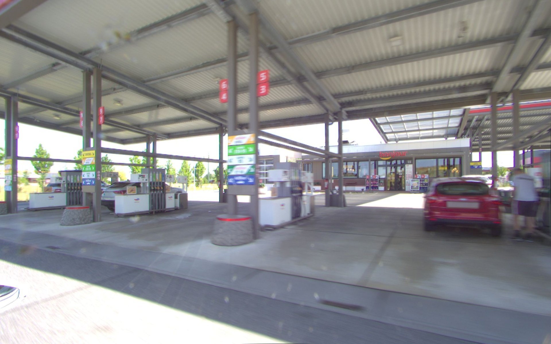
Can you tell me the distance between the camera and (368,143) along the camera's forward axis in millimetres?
27507

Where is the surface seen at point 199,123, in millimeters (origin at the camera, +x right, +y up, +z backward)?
(-5134, 3476, -18989)

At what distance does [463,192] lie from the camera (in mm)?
7246

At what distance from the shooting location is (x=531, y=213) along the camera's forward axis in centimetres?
643

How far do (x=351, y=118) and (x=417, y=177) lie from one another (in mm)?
13468

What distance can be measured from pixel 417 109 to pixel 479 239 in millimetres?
8637

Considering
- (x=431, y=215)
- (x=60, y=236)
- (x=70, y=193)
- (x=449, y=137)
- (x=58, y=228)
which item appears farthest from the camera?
(x=449, y=137)

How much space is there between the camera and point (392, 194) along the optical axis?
23.2 metres

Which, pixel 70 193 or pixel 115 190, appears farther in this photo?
pixel 70 193

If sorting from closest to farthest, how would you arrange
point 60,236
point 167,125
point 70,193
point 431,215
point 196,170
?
1. point 431,215
2. point 60,236
3. point 70,193
4. point 167,125
5. point 196,170

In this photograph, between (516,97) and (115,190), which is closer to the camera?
(516,97)

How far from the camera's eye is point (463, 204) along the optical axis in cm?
698

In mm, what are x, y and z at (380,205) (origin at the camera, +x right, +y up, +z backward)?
(5725, -1483, -15388)

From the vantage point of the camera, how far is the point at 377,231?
815 cm

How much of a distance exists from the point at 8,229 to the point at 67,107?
9.22m

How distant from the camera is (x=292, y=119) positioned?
1701cm

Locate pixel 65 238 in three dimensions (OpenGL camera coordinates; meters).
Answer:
(-5.64, -1.58, -7.54)

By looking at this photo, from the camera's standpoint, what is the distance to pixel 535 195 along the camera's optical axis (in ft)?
20.9

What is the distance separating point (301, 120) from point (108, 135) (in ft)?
55.7

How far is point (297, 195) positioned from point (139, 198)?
7.07 meters

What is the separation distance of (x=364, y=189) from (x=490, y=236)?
20234 mm

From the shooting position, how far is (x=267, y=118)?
56.8 ft

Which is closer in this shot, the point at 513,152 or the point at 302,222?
the point at 302,222
